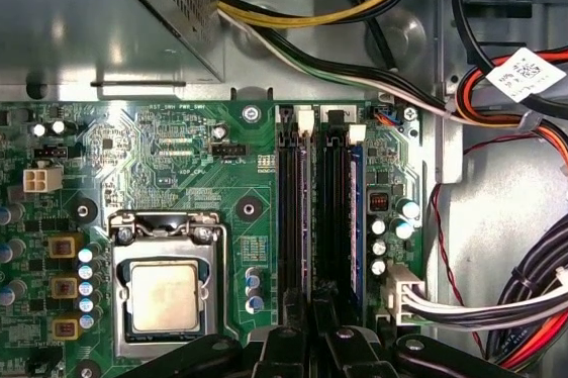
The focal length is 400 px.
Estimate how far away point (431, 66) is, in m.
0.195
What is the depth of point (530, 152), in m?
0.204
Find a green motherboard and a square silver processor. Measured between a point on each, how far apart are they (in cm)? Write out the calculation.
Green motherboard: at (94, 199), depth ≈ 18.1 cm
Square silver processor: at (163, 287), depth ≈ 17.8 cm
Difference in the image plane ≈ 5.0 cm
Depth difference = 18.1 − 17.8 = 0.3 cm
Straight-line distance = √(difference in the image plane² + depth difference²) = √(5.0² + 0.3²) = 5.0 cm
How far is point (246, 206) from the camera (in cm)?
18.3
